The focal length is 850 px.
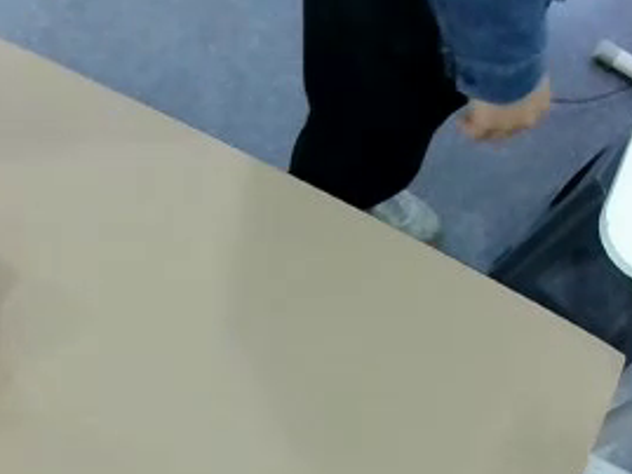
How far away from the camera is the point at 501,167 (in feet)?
6.251

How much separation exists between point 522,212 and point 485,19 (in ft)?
3.980

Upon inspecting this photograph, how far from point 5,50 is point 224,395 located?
1.333 ft

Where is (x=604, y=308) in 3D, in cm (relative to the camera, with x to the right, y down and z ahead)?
(53.5, 12.2, 151.1)

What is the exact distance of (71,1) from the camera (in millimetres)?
1913

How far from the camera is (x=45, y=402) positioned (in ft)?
2.125

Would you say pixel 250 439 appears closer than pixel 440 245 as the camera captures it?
Yes

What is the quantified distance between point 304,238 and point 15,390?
27.7 centimetres

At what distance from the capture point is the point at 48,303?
683 millimetres

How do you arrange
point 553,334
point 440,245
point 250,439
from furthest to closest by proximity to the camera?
point 440,245
point 553,334
point 250,439

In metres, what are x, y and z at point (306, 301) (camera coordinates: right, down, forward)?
(-0.008, 0.054, 0.713)

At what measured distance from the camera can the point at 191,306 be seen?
2.289 feet

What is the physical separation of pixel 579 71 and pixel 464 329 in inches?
60.00

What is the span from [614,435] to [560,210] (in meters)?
0.412

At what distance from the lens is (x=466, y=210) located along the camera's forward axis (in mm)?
1847

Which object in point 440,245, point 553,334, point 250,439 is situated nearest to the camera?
point 250,439

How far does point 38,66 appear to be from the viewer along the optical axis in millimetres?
781

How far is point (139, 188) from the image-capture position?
2.421 ft

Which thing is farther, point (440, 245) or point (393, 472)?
point (440, 245)

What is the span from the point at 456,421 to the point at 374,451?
7.5 centimetres

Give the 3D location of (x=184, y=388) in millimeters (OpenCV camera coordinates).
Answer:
(-106, 120, 667)

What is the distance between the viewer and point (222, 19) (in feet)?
6.329

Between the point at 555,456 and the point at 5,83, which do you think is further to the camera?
the point at 5,83
